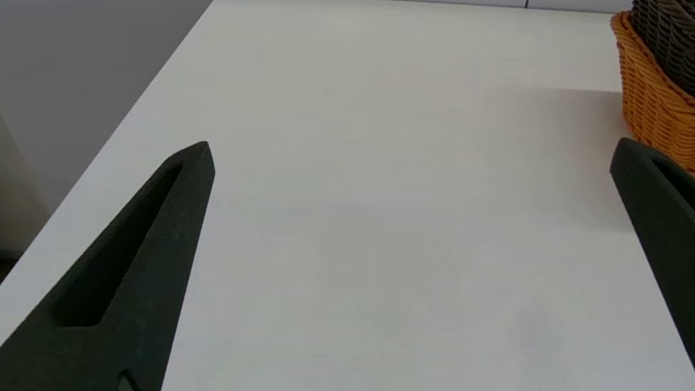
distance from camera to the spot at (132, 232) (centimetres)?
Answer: 9.5
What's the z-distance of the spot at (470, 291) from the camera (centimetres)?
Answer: 35.6
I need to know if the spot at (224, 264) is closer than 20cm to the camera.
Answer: No.
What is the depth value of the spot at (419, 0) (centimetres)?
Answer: 69.7
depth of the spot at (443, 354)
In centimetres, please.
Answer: 32.3
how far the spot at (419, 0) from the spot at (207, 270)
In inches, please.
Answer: 19.4
